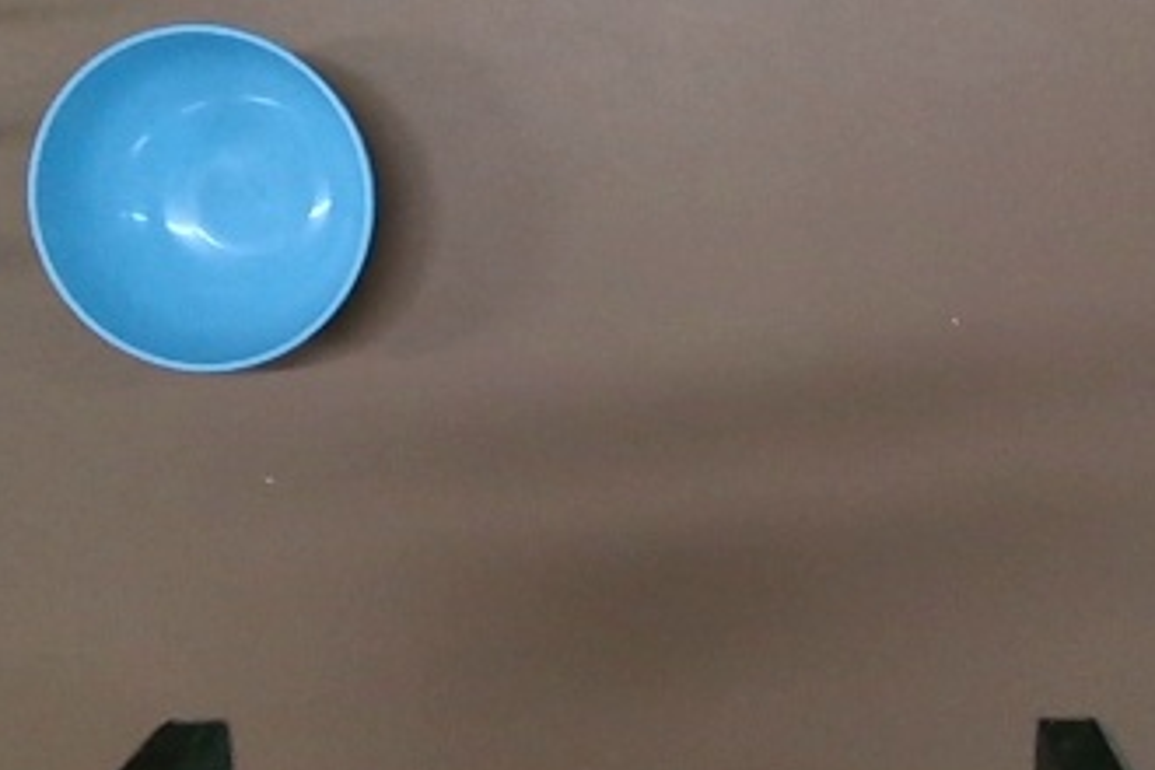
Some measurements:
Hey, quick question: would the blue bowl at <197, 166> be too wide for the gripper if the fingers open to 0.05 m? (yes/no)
Yes.
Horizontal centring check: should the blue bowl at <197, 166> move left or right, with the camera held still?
right
